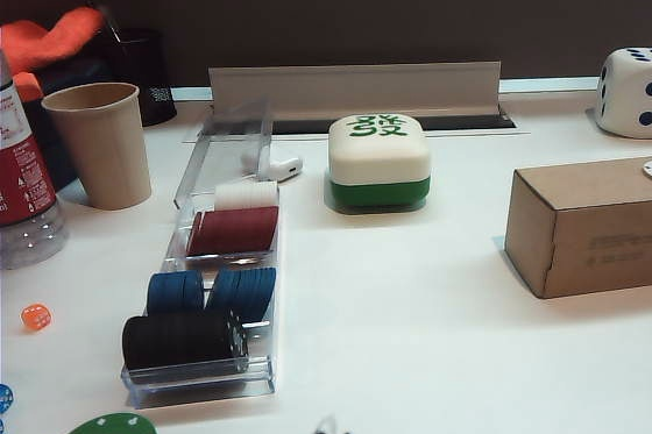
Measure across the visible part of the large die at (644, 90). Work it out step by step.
Physical size: about 10.0 cm
Edge pixels: (639, 137), (650, 48)
Apparent size = sqrt((650 - 639)^2 + (137 - 48)^2) = 90 px
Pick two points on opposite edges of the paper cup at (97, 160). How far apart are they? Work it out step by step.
Physical size: about 10.9 cm
Edge pixels: (88, 84), (104, 208)
Apparent size = sqrt((104 - 88)^2 + (208 - 84)^2) = 125 px
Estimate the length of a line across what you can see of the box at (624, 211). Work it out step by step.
Physical size: about 9.0 cm
Edge pixels: (620, 159), (632, 287)
Apparent size = sqrt((632 - 620)^2 + (287 - 159)^2) = 129 px
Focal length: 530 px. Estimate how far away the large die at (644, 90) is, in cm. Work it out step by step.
Depth = focal length * physical size / apparent size = 530 * 10.0 / 90 = 58.9 cm
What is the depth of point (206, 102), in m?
0.724
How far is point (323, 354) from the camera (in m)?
0.314
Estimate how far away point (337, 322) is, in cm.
33.8
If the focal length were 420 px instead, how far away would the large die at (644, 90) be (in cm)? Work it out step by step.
Depth = focal length * physical size / apparent size = 420 * 10.0 / 90 = 46.7 cm
